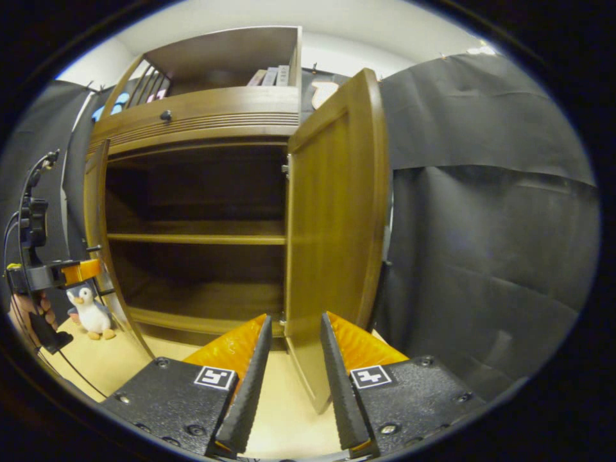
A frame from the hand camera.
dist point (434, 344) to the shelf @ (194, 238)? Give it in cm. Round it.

About 98 centimeters apart.

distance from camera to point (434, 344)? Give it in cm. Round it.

I'd estimate 63 centimeters.

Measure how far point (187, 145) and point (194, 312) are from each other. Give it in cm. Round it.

51 centimeters or so.

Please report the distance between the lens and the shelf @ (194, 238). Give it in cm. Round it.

It's 37 centimeters away.

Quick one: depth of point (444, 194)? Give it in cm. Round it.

Estimated at 66 centimeters.

